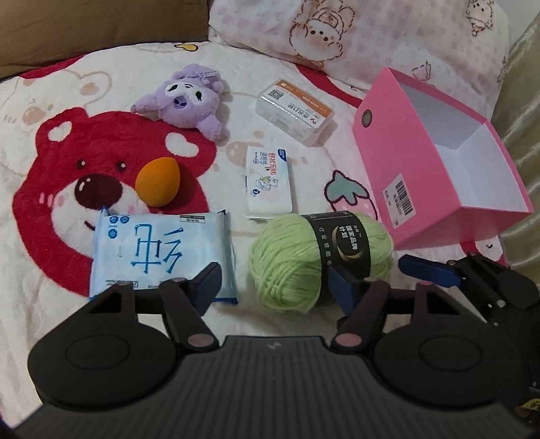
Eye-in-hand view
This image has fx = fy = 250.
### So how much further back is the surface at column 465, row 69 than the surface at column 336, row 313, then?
Depth-wise, the surface at column 465, row 69 exceeds the surface at column 336, row 313 by 11.8 cm.

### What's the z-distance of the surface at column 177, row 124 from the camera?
The surface at column 177, row 124 has a depth from the camera of 25.4 cm.

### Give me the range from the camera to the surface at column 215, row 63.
Seen from the camera, the surface at column 215, row 63 lies at a depth of 32.7 cm.

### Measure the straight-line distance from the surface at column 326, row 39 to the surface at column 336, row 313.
The surface at column 336, row 313 lies at a distance from the surface at column 326, row 39 of about 39.5 cm.

